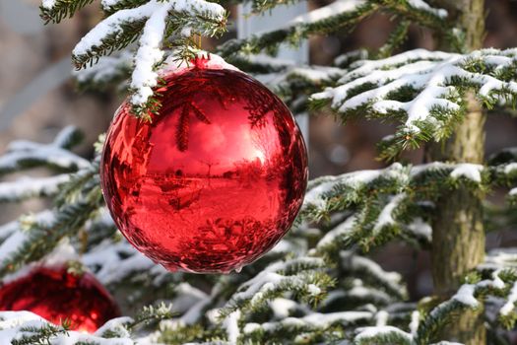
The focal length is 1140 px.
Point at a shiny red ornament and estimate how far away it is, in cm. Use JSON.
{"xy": [205, 171], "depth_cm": 76.1}
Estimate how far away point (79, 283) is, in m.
1.003
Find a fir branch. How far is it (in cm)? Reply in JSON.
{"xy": [281, 284], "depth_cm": 91.1}
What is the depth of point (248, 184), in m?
0.773
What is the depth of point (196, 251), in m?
0.791
